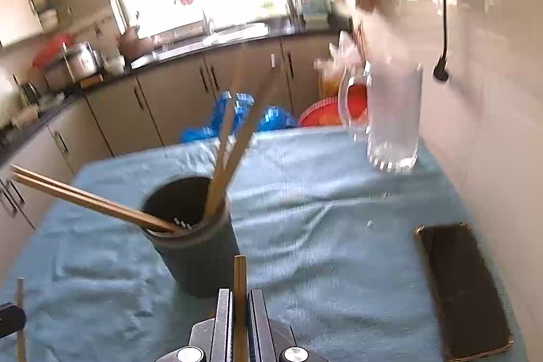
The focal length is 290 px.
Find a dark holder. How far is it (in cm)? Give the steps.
Pixel: (199, 254)
Edges: (162, 258), (229, 213)
Span in the image = sqrt((229 - 162)^2 + (258 - 213)^2) = 81 px
Real span: about 7.3 cm
Distance from the camera = focal length * real span / span in the image = 290 * 7.3 / 81 = 26.1 cm
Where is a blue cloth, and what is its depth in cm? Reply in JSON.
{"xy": [323, 225], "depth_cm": 33.1}
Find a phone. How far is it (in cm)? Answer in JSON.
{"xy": [467, 301], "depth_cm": 20.3}
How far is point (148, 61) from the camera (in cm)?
130.9
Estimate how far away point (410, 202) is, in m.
0.323
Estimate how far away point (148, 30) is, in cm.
163.2
